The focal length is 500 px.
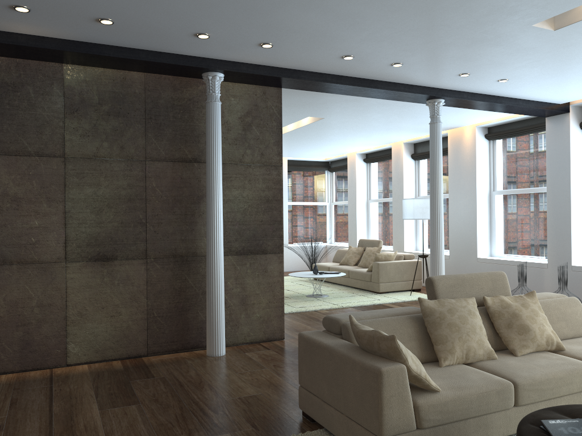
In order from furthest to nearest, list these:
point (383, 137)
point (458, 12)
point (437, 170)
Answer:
1. point (383, 137)
2. point (437, 170)
3. point (458, 12)

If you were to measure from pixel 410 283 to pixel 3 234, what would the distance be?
22.7 feet

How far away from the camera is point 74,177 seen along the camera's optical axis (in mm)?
4858

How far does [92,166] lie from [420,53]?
133 inches

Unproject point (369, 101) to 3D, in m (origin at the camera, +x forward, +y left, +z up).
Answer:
(6.95, -1.08, 1.60)

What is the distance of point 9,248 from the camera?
462 centimetres

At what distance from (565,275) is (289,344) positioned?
4.46 meters

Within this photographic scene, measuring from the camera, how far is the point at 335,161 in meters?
13.9

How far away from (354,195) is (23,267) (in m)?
8.88

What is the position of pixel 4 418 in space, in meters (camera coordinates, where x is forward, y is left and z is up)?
(3.56, 2.02, -1.42)

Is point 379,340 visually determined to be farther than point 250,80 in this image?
No

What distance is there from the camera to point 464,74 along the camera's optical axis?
563 cm

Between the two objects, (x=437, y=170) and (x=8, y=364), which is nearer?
(x=8, y=364)

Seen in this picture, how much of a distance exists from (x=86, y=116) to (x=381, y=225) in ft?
27.4

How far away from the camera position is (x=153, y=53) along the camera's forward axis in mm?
4761

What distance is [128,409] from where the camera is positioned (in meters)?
3.72

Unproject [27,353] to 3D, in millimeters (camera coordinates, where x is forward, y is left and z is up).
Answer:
(4674, 2443, -1257)

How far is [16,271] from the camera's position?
15.2 feet

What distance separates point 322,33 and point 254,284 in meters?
2.76

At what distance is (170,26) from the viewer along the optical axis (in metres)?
4.17

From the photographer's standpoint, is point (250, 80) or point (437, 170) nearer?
point (250, 80)

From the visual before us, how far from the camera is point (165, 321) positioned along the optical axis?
522 cm

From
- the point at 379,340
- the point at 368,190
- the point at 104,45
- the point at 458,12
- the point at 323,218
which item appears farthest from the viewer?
the point at 323,218
